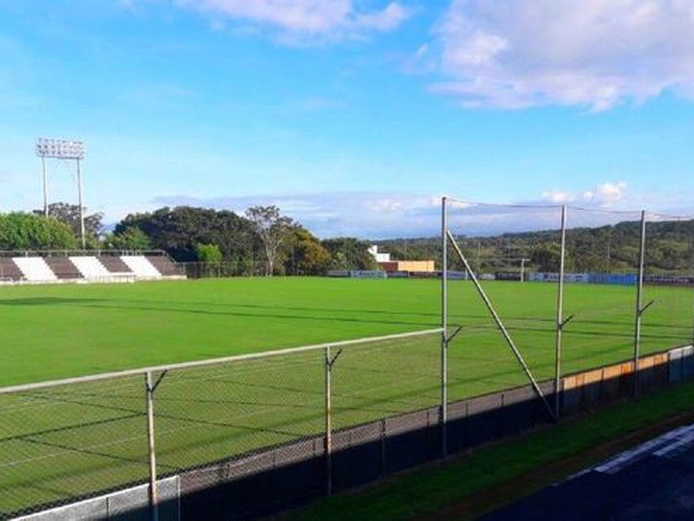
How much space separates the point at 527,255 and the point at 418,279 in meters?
58.3

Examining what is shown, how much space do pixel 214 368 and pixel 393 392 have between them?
550 centimetres

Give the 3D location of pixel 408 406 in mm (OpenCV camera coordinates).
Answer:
(1296, 3055, 13580)

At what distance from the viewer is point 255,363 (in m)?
18.7

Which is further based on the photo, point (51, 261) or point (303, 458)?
point (51, 261)

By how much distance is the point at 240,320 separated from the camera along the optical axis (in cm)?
3084

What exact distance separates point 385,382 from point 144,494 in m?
9.68

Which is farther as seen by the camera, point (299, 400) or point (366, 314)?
point (366, 314)

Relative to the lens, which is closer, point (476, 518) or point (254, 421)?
point (476, 518)

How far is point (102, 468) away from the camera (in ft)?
32.1

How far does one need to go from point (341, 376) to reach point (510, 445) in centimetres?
651

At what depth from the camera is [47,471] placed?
9.66 metres

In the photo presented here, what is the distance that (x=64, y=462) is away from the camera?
1005 cm

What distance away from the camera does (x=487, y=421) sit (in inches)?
431

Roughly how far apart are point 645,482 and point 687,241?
12.8 metres

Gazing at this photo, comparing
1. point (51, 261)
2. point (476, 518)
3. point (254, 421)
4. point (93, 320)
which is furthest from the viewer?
point (51, 261)

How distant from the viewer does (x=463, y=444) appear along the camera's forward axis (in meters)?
10.5

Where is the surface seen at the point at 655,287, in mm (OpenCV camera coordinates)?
(23321, 2083, 49181)

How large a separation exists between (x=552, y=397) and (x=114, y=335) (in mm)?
18542

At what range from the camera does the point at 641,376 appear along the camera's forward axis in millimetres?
14723

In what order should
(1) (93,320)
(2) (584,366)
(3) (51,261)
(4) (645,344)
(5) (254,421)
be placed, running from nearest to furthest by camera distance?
1. (5) (254,421)
2. (2) (584,366)
3. (4) (645,344)
4. (1) (93,320)
5. (3) (51,261)

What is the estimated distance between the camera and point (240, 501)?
7.72 m

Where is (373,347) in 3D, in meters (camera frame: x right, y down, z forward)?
(0.92, 3.00, 22.40)
